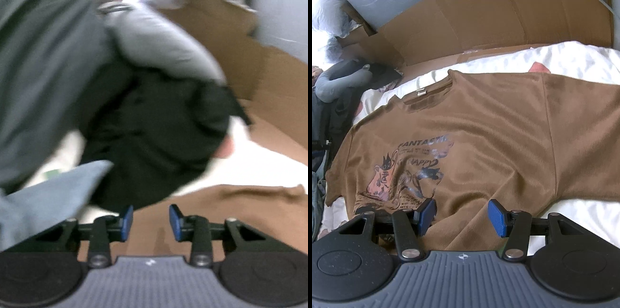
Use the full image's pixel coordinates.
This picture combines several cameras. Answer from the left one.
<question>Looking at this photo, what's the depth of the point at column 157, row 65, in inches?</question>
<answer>10.7 in.</answer>
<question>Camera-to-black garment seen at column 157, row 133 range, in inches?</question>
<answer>9.3 in.</answer>
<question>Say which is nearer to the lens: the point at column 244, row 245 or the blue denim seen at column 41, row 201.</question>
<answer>The point at column 244, row 245.</answer>
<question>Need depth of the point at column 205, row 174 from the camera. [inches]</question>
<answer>9.9 in.</answer>
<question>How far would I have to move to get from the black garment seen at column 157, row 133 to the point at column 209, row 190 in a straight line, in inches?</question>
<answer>4.3 in.</answer>
